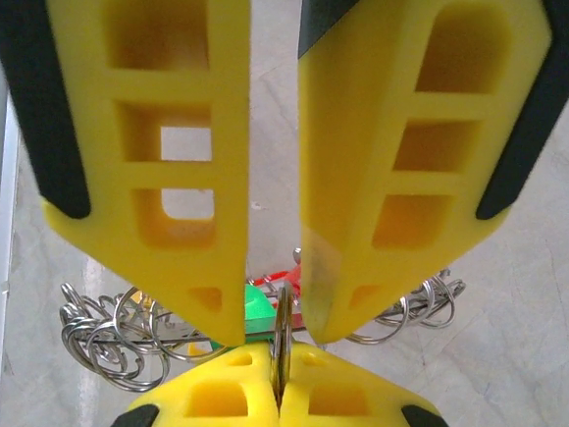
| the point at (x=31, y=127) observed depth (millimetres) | 41 |
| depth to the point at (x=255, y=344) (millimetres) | 91 |
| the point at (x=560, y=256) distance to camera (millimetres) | 289 |
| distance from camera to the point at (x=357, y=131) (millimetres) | 54 |
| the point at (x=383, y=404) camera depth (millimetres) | 64 |
